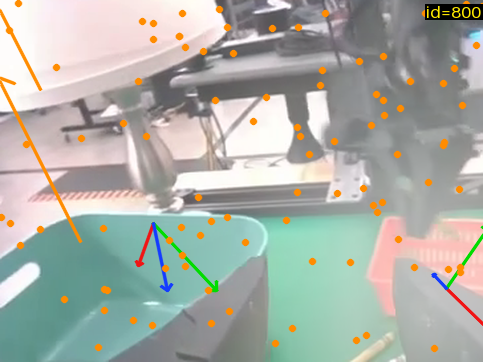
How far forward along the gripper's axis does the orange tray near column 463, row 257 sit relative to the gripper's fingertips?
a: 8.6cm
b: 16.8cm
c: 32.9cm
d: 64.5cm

c

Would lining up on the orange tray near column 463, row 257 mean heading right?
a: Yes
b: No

a

